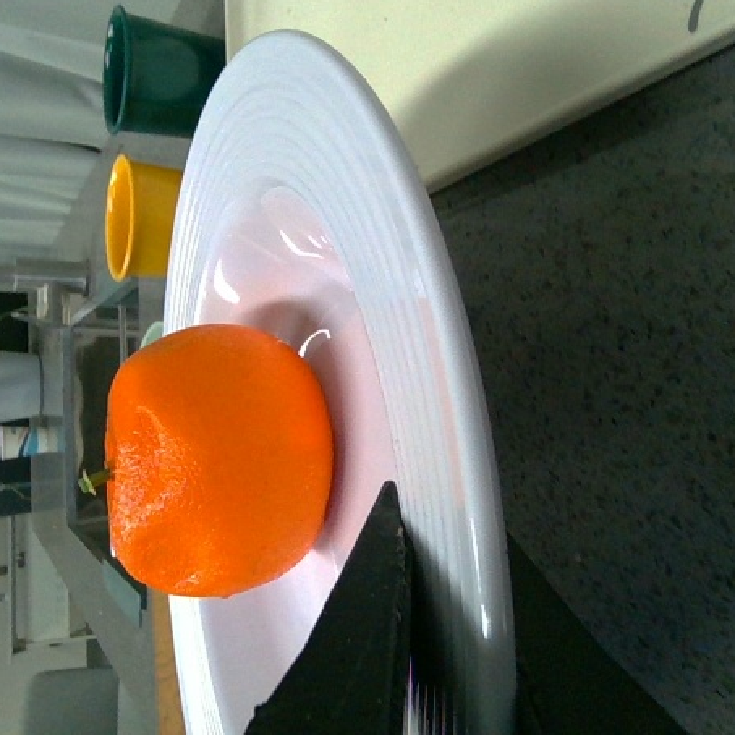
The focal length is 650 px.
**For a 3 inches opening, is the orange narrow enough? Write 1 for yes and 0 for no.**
1

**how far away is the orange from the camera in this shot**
Maybe 6 inches.

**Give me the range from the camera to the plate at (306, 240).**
It's 6 inches away.

